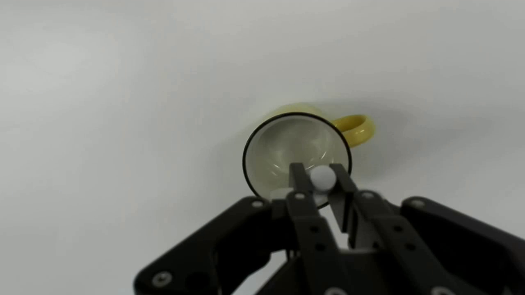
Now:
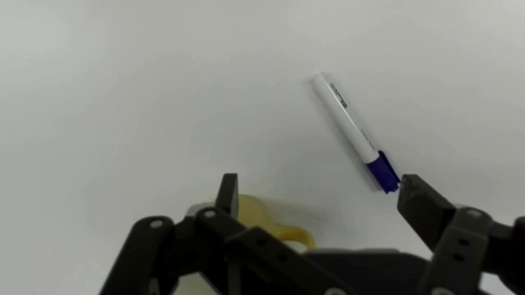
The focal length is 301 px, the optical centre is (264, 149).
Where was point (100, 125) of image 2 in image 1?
[157, 71]
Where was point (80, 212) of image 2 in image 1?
[159, 155]
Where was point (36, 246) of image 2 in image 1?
[131, 194]
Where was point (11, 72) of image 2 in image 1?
[74, 45]
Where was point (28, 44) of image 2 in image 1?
[82, 16]
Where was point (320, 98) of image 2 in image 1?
out of view
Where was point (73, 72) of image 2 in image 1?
[123, 30]
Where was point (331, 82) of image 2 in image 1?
out of view
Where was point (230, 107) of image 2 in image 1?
[262, 21]
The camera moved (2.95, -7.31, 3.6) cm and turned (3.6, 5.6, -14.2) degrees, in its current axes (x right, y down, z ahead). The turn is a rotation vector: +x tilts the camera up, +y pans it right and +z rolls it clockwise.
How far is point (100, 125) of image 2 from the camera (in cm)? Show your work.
Match in image 1: (157, 71)
Lens distortion: small
Without the rotation = (157, 71) rotated by (-3.6, -5.6, 14.2) degrees = (146, 60)
Parallax in y = 60 - 125 = -65 px
Pixels from centre = 60 - 149 = -89 px
Depth = (focal length · move down - pixels from centre · move ahead) / parallax = (301 · (-7.31) - (-89) · 3.6) / (-65) = (-2200.31 - (-320.4)) / (-65) = -1879.91 / (-65) = 28.9 cm
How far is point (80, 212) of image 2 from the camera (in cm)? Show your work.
Match in image 1: (159, 155)
Lens distortion: small
Without the rotation = (159, 155) rotated by (-3.6, -5.6, 14.2) degrees = (124, 144)
Parallax in y = 144 - 212 = -68 px
Pixels from centre = 144 - 149 = -5 px
Depth = (focal length · move down - pixels from centre · move ahead) / parallax = (301 · (-7.31) - (-5) · 3.6) / (-68) = (-2200.31 - (-18)) / (-68) = -2182.31 / (-68) = 32.1 cm
